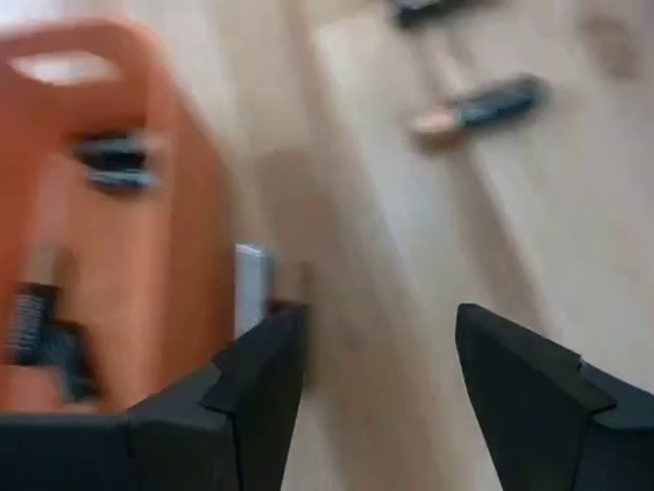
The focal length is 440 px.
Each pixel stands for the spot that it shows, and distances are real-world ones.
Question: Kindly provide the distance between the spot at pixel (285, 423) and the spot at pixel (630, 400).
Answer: About 2.3 in, straight-line.

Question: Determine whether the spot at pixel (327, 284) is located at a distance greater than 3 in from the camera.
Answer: Yes

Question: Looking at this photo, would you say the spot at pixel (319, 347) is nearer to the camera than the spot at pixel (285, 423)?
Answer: No

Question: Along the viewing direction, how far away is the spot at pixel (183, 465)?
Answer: Around 1.7 in.

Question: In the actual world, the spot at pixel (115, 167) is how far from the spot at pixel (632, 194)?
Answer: My estimate is 7.9 in.

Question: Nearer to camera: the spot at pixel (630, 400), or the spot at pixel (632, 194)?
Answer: The spot at pixel (630, 400), I think.

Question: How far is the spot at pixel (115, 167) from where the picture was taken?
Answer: About 7.4 in from the camera.

